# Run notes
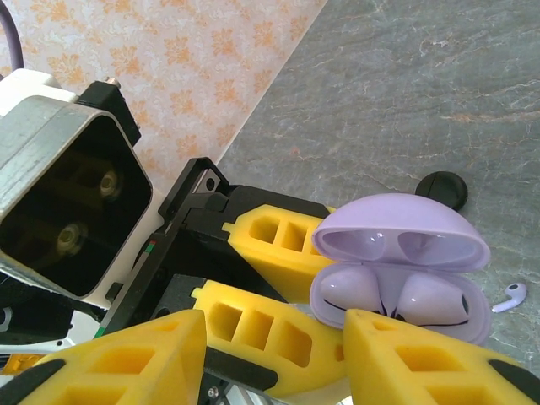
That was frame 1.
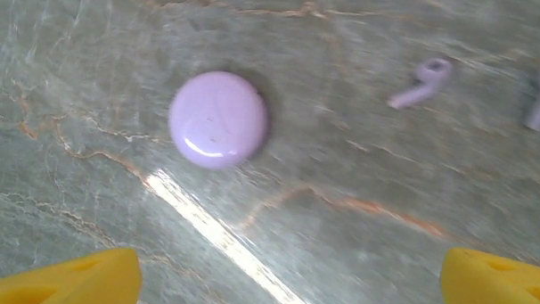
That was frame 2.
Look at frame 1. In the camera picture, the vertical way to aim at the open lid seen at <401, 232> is up.
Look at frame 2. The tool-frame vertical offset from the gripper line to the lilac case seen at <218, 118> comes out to 0.5 centimetres up.
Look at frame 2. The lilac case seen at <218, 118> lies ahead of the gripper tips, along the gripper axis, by 8.5 centimetres.
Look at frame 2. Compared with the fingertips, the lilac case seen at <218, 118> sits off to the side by 3.4 centimetres left.
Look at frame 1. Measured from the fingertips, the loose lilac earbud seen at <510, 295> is 26.9 centimetres away.
